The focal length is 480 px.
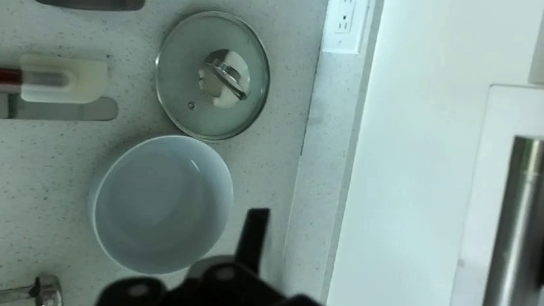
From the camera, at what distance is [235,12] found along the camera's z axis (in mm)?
673

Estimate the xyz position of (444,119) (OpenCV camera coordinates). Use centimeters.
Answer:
(22.1, -4.4, 60.0)

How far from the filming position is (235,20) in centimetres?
66.0

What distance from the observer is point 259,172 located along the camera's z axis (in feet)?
2.454

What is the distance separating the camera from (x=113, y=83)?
0.596 meters

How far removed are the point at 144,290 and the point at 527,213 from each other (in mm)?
110

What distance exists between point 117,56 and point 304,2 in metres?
0.298

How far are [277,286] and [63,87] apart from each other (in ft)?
1.510

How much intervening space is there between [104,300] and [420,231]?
1.857 ft

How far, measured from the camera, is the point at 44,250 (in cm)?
58.4

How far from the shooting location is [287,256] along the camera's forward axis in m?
0.802

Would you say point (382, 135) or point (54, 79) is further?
point (382, 135)

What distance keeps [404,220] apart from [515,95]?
0.453 m

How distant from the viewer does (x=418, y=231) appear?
2.022 ft

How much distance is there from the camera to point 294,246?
2.591ft

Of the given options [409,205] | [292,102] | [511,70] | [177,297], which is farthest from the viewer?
[292,102]

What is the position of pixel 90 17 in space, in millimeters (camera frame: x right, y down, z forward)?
(-204, -153, 567)

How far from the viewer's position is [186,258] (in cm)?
63.1

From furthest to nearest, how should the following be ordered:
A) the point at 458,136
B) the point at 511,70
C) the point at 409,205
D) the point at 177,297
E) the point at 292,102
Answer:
1. the point at 292,102
2. the point at 409,205
3. the point at 458,136
4. the point at 511,70
5. the point at 177,297

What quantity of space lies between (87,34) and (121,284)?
1.703ft

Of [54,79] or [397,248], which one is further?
[397,248]

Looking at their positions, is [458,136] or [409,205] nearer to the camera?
[458,136]

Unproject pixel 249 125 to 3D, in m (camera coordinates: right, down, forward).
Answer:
(-0.032, -0.040, 0.705)
